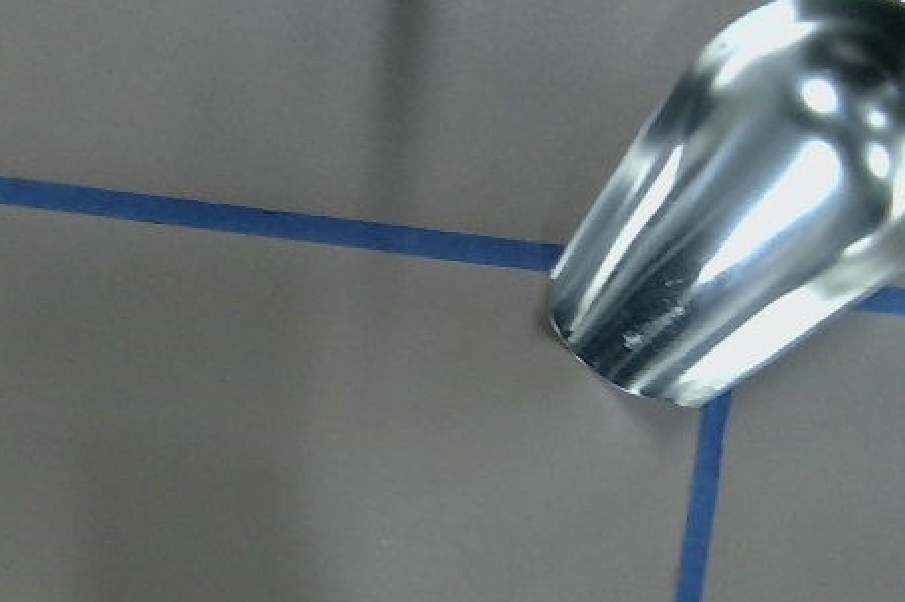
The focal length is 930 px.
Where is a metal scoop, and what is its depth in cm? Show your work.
Pixel: (805, 162)
Endpoints: (731, 27), (898, 274)
Apparent size = √((898 − 731)² + (274 − 27)²) = 298 px
True size ≈ 9.8 cm
Distance from the camera = focal length × true size ÷ apparent size = 930 × 9.8 ÷ 298 = 30.6 cm
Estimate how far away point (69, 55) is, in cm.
33.4
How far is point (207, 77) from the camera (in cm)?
33.3
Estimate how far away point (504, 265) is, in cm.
33.5
